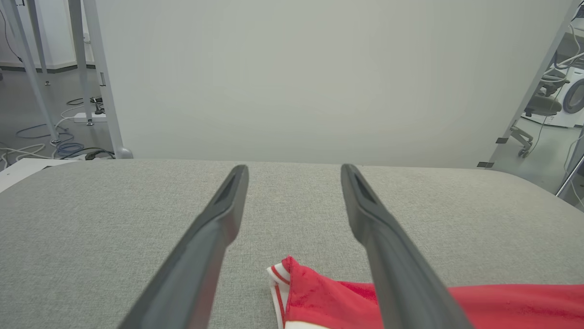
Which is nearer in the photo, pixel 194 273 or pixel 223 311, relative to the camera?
pixel 194 273

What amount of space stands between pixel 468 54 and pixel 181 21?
0.737m

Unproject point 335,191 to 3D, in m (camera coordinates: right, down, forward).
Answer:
(0.073, 0.044, 0.399)

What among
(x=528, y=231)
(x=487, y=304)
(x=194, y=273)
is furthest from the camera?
(x=528, y=231)

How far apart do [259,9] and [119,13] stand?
1.063 feet

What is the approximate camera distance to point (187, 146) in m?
0.694

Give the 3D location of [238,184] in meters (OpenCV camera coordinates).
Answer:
(-0.021, 0.008, 0.091)

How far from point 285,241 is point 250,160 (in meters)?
0.469

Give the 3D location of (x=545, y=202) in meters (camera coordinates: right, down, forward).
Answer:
(0.524, 0.080, 0.478)

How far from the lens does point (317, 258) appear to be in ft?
0.903

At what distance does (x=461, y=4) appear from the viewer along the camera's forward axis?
0.552 meters

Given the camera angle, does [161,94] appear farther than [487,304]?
Yes

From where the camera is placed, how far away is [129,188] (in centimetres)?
34.5

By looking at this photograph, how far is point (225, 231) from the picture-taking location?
78mm

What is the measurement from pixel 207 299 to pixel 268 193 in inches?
12.08

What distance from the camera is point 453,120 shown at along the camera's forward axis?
717 mm

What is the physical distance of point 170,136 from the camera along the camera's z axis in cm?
67.6

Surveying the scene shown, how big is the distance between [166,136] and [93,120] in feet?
3.487

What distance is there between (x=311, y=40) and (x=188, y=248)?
607mm

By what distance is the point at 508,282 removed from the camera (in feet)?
0.918

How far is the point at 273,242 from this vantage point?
28.8 centimetres

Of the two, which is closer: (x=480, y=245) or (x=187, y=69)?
(x=480, y=245)

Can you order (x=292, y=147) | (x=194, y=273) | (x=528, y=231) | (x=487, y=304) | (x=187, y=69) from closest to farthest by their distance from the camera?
(x=194, y=273), (x=487, y=304), (x=528, y=231), (x=187, y=69), (x=292, y=147)
